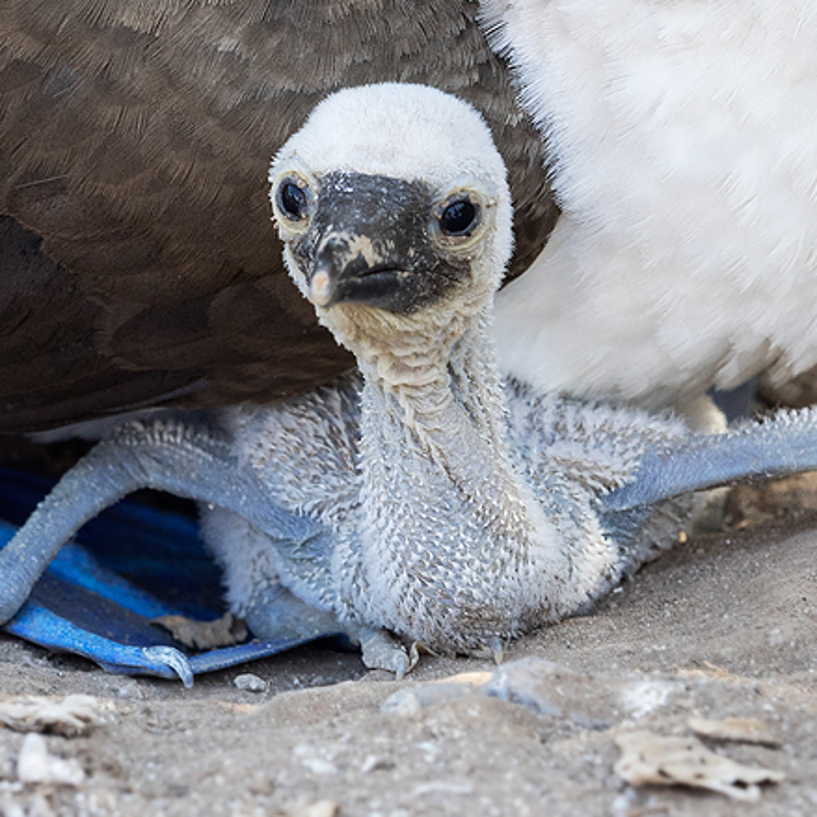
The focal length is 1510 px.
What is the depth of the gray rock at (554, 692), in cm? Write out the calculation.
Opposite edges: (492, 672), (621, 717)
Real span ≈ 20.1 cm
Apparent span = √((621 - 492)² + (717 - 672)²) = 137 px
Distance from the camera = focal length × real span / apparent span = 1510 × 20.1 / 137 = 221.5 cm
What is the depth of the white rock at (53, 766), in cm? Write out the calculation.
Opposite edges: (16, 772), (84, 772)
Real span ≈ 9.0 cm
Apparent span = 84 - 16 = 68 px
Distance from the camera = focal length × real span / apparent span = 1510 × 9.0 / 68 = 199.9 cm
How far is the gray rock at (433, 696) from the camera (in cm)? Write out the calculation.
Opposite edges: (380, 712), (480, 687)
Real span ≈ 15.0 cm
Apparent span = √((480 - 380)² + (712 - 687)²) = 103 px
Distance from the camera = focal length × real span / apparent span = 1510 × 15.0 / 103 = 219.9 cm
